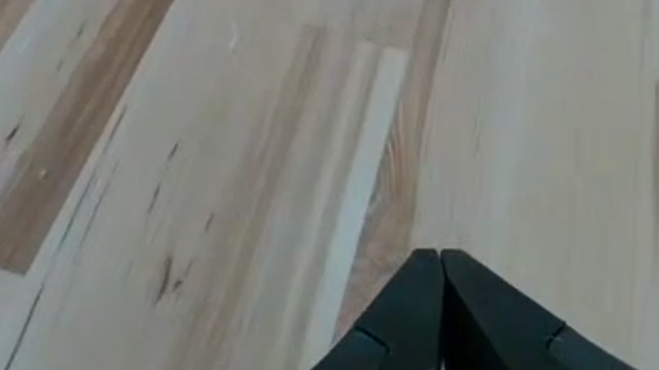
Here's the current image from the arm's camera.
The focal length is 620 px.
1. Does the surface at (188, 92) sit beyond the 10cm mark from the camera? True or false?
true
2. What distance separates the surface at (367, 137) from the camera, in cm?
20.7cm
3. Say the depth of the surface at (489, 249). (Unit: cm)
19.1cm
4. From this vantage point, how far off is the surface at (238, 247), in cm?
18.7cm
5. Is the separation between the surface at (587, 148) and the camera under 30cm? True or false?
true
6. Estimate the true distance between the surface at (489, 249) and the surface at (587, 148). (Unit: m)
0.056m
